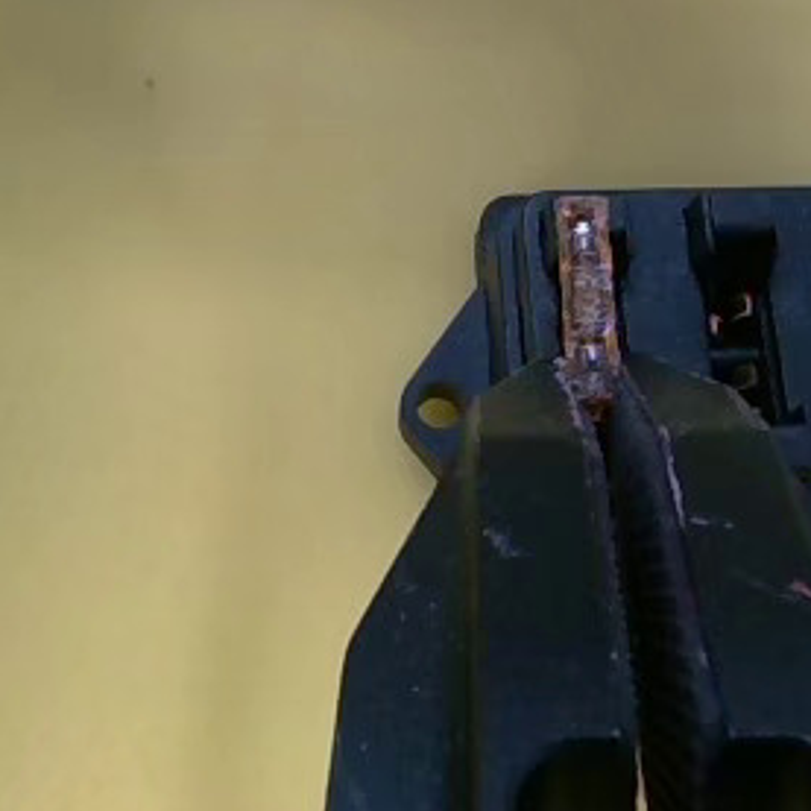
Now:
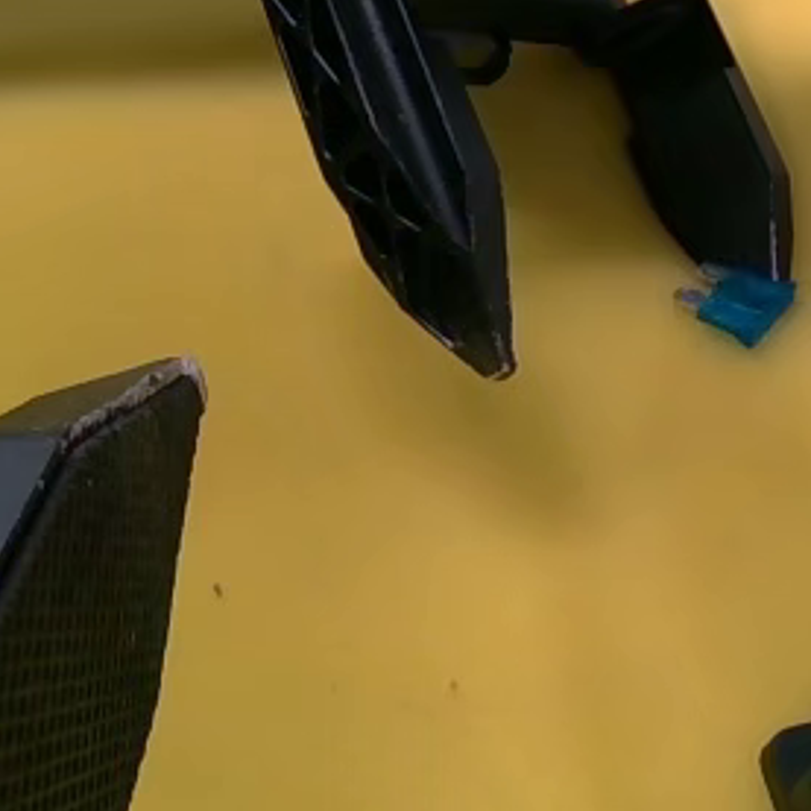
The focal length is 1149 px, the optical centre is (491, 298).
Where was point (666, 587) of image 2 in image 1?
[430, 23]
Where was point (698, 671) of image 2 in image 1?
[439, 118]
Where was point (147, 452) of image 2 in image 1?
on the gripper
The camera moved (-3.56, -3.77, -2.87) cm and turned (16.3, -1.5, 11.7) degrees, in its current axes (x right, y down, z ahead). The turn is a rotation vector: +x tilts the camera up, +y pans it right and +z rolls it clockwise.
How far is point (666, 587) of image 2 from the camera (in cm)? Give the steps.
Match in image 1: (430, 23)
Lens distortion: small
Without the rotation = (430, 23) rotated by (-16.3, 1.5, -11.7) degrees = (441, 367)
Disparity in x = 441 - 666 = -225 px
Pixels from centre = 441 - 491 = -50 px
Depth = (focal length × move right - pixels from centre × move ahead) / disparity = (1149 × (-3.56) - (-50) × (-2.87)) / (-225) = (-4090.44 - 143.5) / (-225) = -4233.94 / (-225) = 18.8 cm
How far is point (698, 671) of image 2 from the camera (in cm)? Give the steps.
Match in image 1: (439, 118)
Lens distortion: small
Without the rotation = (439, 118) rotated by (-16.3, 1.5, -11.7) degrees = (467, 456)
Disparity in x = 467 - 698 = -231 px
Pixels from centre = 467 - 491 = -24 px
Depth = (focal length × move right - pixels from centre × move ahead) / disparity = (1149 × (-3.56) - (-24) × (-2.87)) / (-231) = (-4090.44 - 68.88) / (-231) = -4159.32 / (-231) = 18.0 cm
